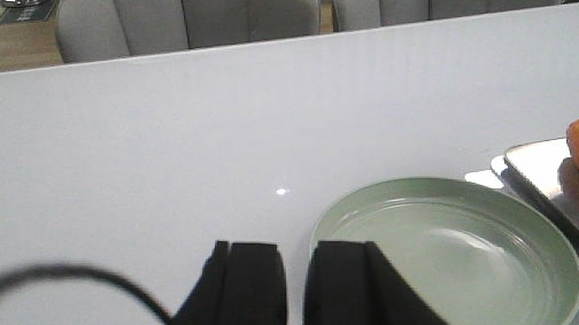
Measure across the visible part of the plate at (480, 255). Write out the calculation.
Real size: about 19.5 cm
Edges: (360, 190), (571, 318)
Size in pixels = sqrt((571 - 360)^2 + (318 - 190)^2) = 247 px
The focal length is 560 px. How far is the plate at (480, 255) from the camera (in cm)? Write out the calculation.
Depth = focal length * real size / size in pixels = 560 * 19.5 / 247 = 44.2 cm
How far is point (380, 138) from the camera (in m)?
0.63
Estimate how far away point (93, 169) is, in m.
0.61
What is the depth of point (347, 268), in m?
0.11
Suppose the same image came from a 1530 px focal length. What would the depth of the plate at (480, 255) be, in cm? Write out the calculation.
Depth = focal length * real size / size in pixels = 1530 * 19.5 / 247 = 120.8 cm
